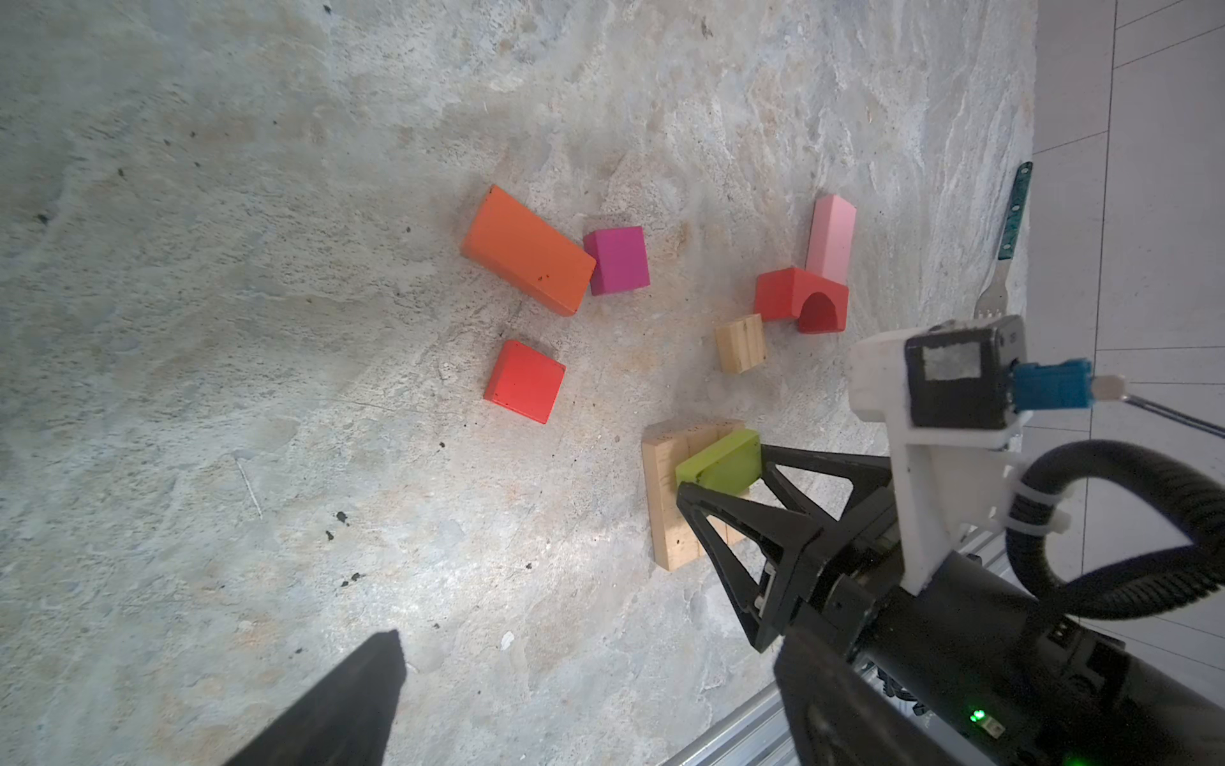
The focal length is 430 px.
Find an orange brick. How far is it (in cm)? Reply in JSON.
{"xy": [512, 243], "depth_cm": 19.7}
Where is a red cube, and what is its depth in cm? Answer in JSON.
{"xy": [525, 381], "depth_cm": 20.5}
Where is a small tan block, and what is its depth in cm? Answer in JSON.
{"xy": [737, 336], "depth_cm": 27.3}
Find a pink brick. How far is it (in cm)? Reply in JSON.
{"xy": [831, 235], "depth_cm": 31.0}
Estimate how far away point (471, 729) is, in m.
0.221
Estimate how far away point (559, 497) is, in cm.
23.6
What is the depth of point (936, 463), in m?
0.160
